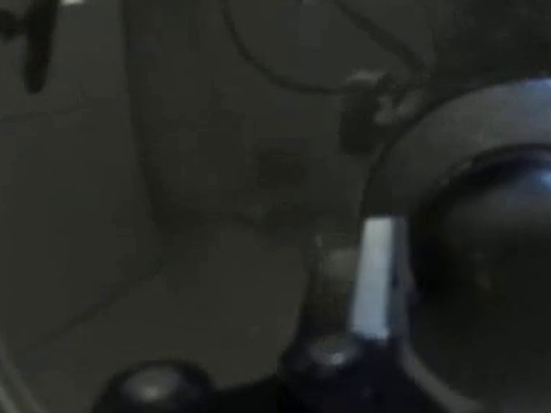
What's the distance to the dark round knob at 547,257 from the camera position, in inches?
It's about 6.4 in away.
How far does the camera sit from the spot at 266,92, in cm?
That's 21.7 cm.
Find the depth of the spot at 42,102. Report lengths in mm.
Estimated at 225 mm.
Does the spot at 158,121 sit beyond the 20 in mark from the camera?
no
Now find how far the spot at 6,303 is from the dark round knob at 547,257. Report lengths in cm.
12.4 cm
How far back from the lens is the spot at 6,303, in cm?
I'd estimate 23.7 cm.
